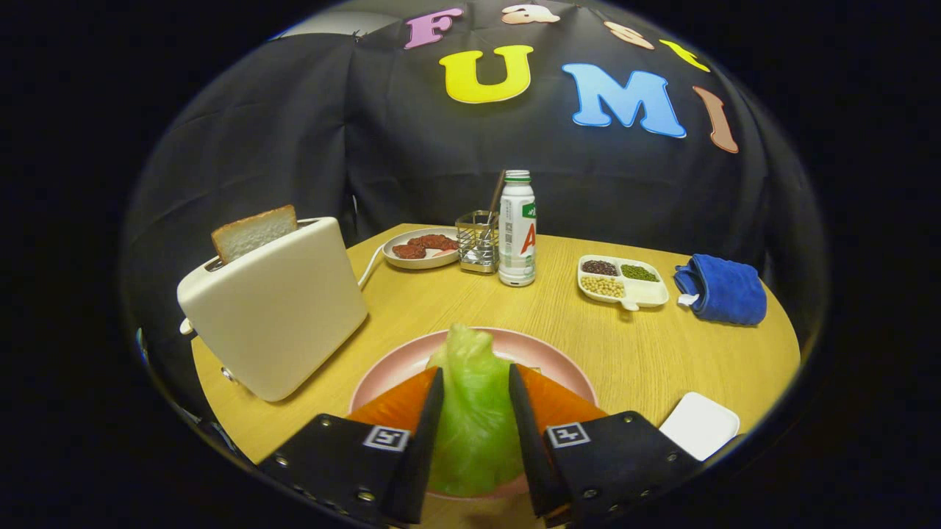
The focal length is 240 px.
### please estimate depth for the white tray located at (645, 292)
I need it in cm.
31.3 centimeters

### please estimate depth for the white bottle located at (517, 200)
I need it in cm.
32.6 centimeters

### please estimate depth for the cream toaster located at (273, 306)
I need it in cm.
17.1 centimeters

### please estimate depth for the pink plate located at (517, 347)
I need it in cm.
23.9 centimeters

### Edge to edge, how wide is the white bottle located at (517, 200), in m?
0.053 meters

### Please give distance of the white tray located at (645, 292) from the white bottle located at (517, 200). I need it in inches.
10.2 inches

